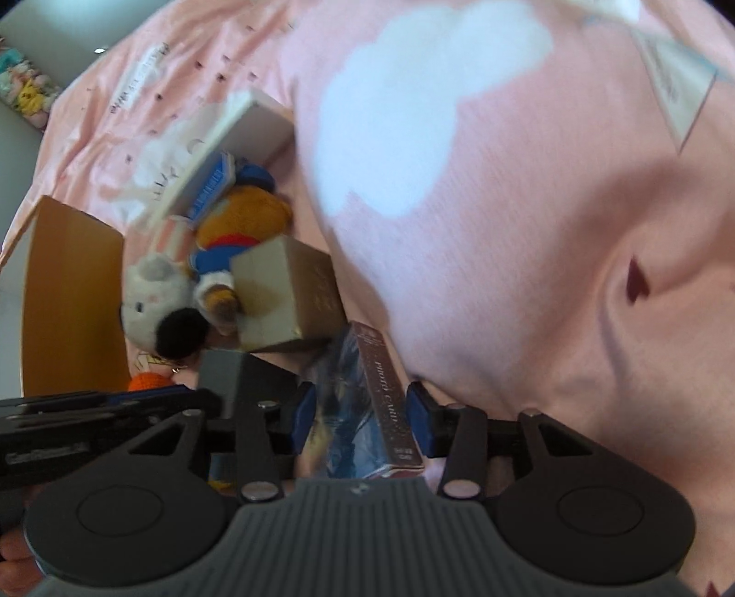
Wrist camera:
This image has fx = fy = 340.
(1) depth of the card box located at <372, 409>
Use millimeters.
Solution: 130 millimeters.
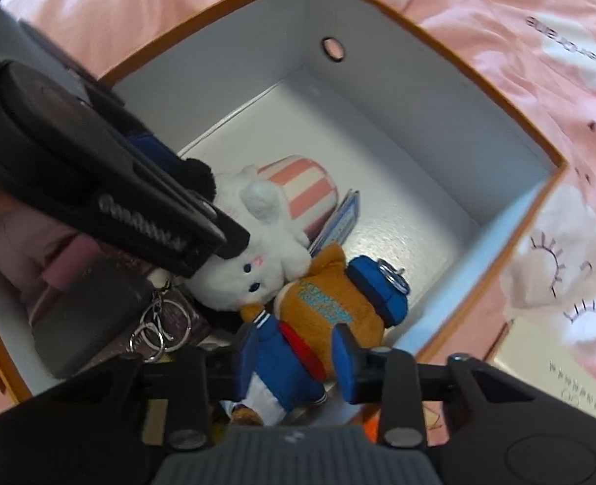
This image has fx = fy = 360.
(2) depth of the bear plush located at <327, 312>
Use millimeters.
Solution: 199 millimeters.
